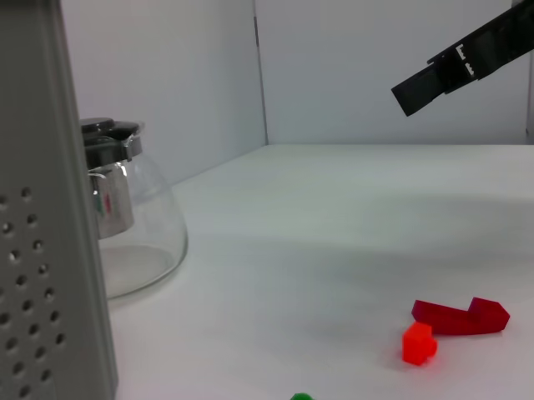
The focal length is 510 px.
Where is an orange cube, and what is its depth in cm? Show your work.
Position in the image: (419, 342)
Edge pixels: (420, 322), (420, 365)
Apparent size = 365 − 322 = 43 px
True size ≈ 2.2 cm
Depth = focal length × true size / apparent size = 510 × 2.2 / 43 = 26.1 cm
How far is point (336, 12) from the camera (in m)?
0.756
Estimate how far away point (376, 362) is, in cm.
26.7
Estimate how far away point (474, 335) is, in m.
0.282
